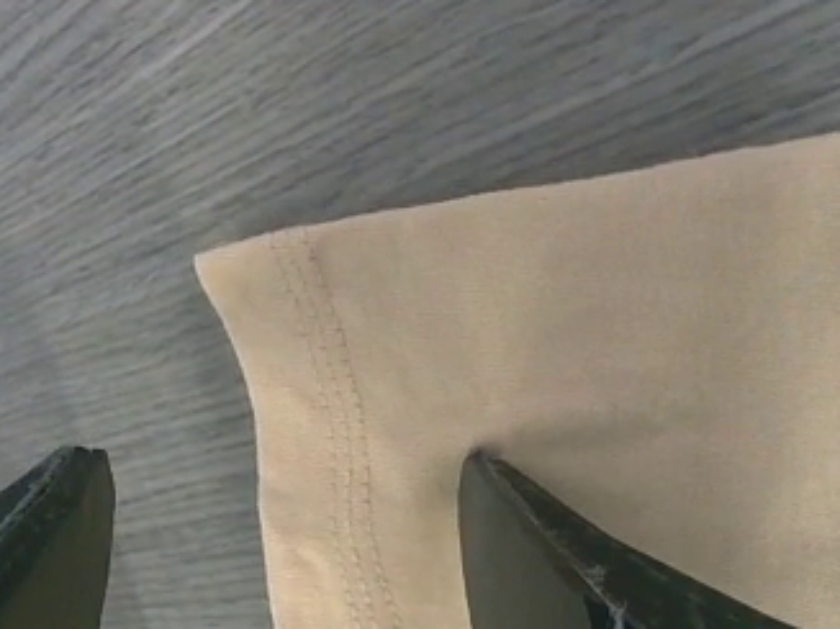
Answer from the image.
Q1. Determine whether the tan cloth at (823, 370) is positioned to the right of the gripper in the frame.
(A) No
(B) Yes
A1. (B) Yes

